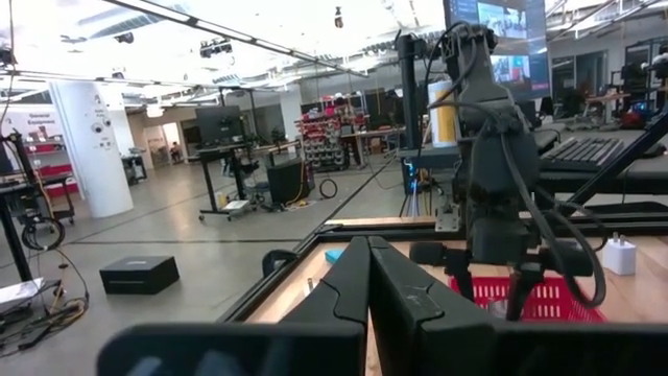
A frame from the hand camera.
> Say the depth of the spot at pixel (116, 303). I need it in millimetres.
Estimated at 2504 millimetres.
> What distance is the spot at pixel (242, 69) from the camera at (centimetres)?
Its depth is about 513.8 centimetres.
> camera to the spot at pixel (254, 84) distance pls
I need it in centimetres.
Approximately 521.1 centimetres.
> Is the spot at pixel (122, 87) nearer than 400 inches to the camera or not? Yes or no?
yes
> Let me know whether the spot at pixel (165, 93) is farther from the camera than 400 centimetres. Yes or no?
yes
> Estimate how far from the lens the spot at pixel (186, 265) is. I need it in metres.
3.007 metres or so.
